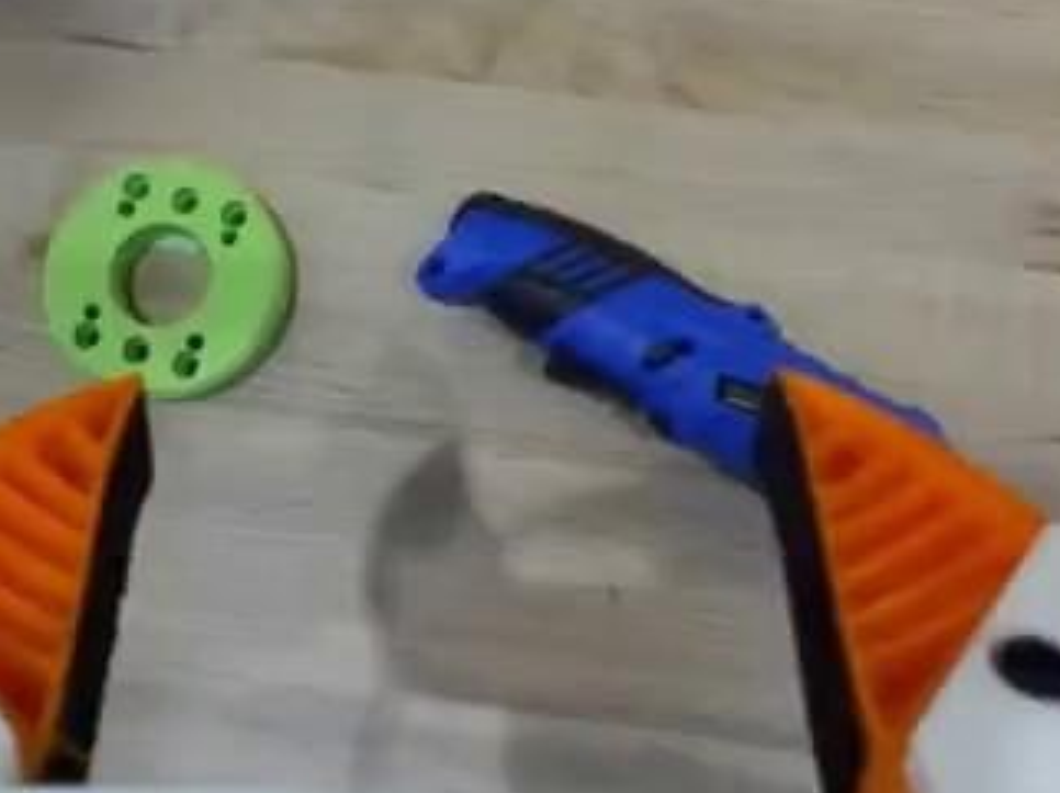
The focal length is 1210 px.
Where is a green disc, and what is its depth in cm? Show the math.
Pixel: (166, 199)
Opposite edges: (51, 238), (285, 316)
Size in pixels = sqrt((285 - 51)^2 + (316 - 238)^2) = 247 px
Real size ≈ 9.2 cm
Distance from the camera = focal length * real size / size in pixels = 1210 * 9.2 / 247 = 45.1 cm
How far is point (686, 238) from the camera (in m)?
0.445
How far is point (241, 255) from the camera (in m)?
0.435
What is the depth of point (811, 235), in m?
0.442
